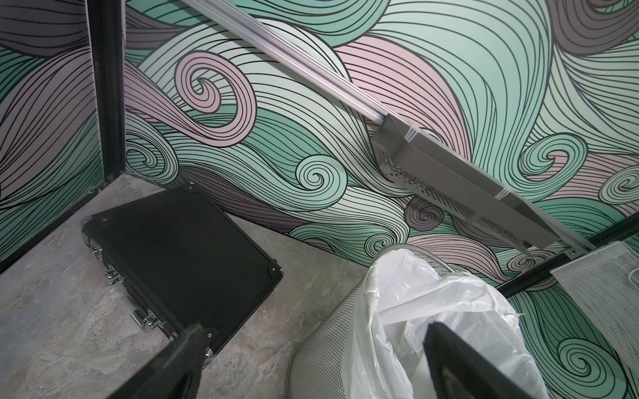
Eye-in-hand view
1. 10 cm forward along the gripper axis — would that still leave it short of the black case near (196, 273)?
Yes
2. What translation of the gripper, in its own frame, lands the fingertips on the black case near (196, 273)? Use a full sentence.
The fingertips will meet the black case near (196, 273) after a gripper-frame move of 8.2 in left, 7.5 in down and 9.3 in forward.
